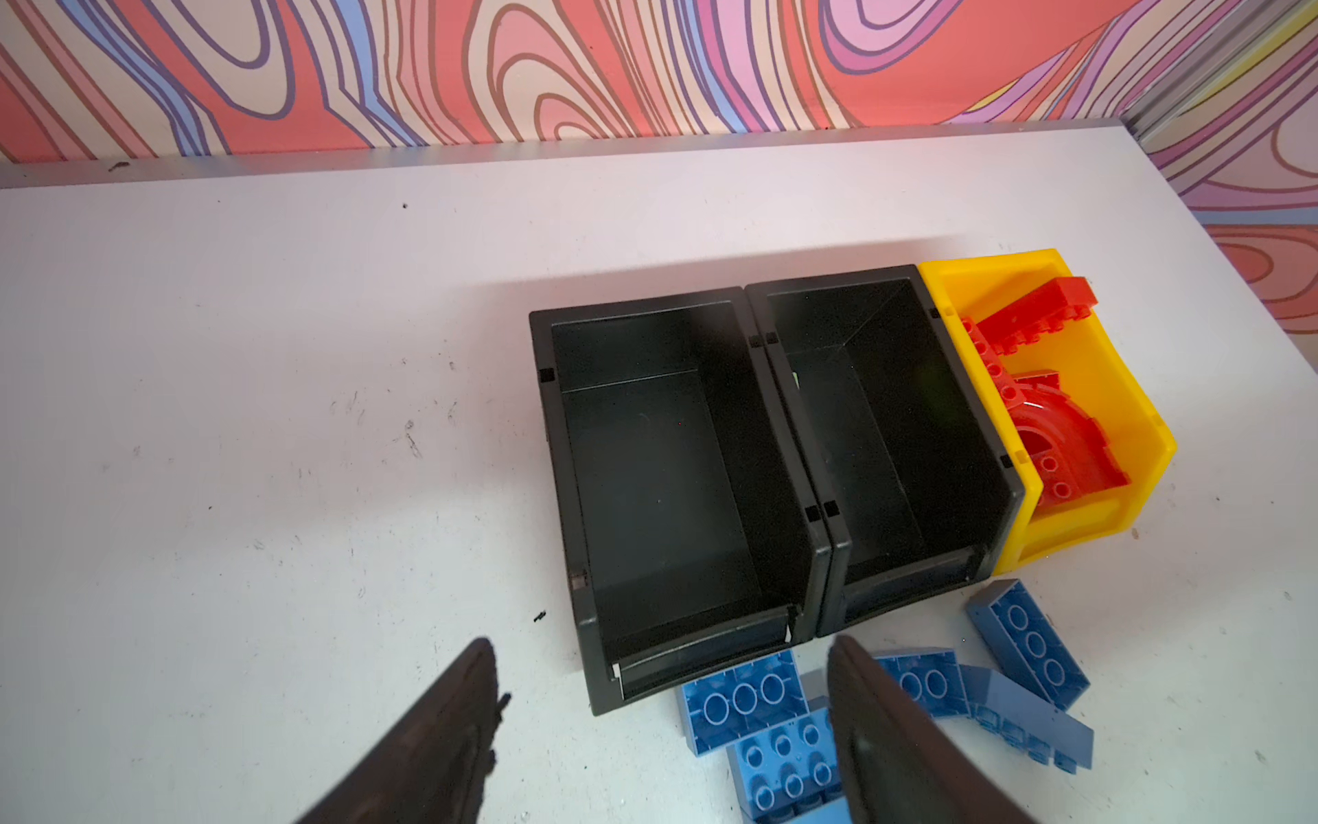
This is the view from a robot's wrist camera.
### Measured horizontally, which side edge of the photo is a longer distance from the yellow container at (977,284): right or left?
left

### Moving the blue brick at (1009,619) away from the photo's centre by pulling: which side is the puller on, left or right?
right

